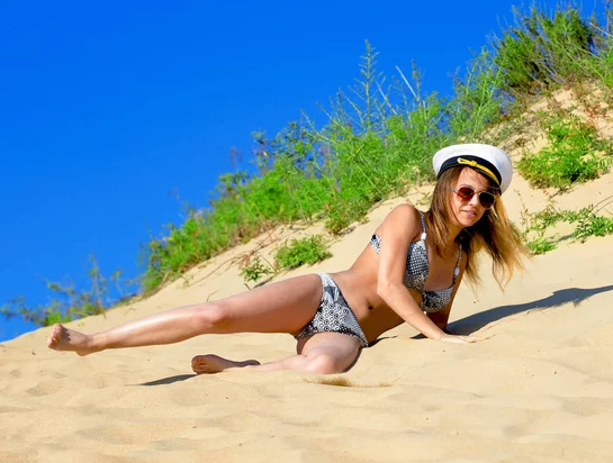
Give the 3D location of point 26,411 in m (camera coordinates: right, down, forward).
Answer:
(-1.07, 0.69, 3.56)

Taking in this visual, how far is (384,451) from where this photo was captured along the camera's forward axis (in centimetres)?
267

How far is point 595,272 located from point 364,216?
3.13 meters

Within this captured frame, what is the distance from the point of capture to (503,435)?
9.09 ft

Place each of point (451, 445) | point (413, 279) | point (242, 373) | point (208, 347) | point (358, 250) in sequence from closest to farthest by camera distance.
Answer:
point (451, 445)
point (242, 373)
point (413, 279)
point (208, 347)
point (358, 250)

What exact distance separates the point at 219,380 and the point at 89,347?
0.71 m

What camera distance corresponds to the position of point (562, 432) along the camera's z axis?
9.13ft

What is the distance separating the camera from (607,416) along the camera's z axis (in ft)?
9.54

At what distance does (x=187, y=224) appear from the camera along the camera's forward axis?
10698mm

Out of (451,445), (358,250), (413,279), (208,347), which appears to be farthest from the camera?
(358,250)

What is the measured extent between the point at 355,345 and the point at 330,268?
3600 millimetres

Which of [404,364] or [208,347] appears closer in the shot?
[404,364]

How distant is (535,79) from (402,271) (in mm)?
5786

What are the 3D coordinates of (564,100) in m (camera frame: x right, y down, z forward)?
(2.56, -1.30, 9.15)

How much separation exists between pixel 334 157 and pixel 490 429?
21.7 feet

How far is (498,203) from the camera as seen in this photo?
4819 millimetres

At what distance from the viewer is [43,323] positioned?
10.5 m

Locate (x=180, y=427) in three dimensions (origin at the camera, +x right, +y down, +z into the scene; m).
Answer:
(-0.42, 0.65, 3.08)

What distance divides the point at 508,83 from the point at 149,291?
462 centimetres

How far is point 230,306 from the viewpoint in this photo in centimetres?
428

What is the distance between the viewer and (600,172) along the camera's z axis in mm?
7555

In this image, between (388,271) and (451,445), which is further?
(388,271)

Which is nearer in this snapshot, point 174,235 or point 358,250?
point 358,250
